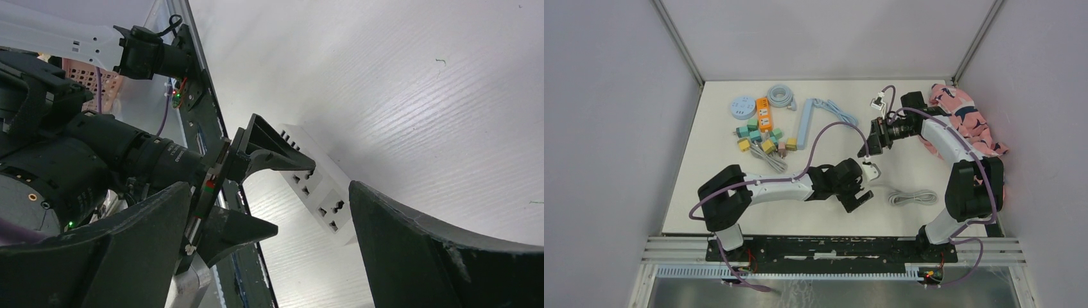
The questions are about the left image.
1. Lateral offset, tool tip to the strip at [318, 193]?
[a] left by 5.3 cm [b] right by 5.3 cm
[b] right by 5.3 cm
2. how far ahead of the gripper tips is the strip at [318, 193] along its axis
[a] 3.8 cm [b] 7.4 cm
[b] 7.4 cm
